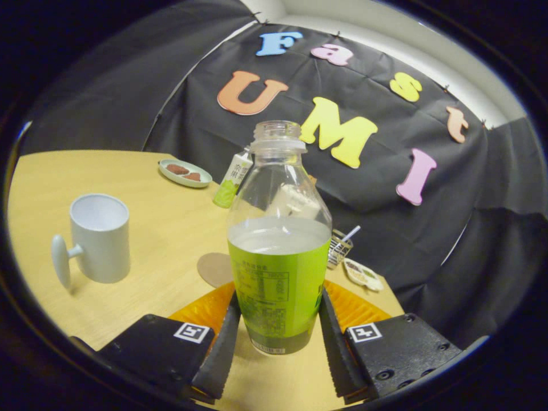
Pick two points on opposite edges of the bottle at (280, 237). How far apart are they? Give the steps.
Real span ≈ 5.8 cm
Edges: (228, 237), (330, 237)
Apparent span = 330 - 228 = 102 px
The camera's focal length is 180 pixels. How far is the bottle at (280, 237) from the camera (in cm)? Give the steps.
Depth = focal length · real span / apparent span = 180 · 5.8 / 102 = 10.2 cm
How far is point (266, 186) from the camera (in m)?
0.099
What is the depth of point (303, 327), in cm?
10.9
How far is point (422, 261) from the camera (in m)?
0.675
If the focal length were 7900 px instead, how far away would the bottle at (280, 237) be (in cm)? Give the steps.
Depth = focal length · real span / apparent span = 7900 · 5.8 / 102 = 449.2 cm
